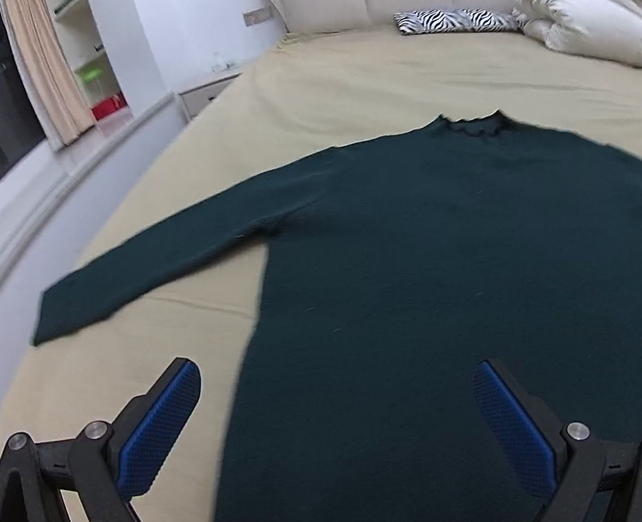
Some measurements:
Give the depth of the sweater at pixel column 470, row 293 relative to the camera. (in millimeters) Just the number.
229
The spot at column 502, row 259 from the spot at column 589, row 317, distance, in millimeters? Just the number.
88
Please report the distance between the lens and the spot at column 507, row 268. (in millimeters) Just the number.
235
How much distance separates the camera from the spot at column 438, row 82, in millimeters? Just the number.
606
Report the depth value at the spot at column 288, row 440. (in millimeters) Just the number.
192
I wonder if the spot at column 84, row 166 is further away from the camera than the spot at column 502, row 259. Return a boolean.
true
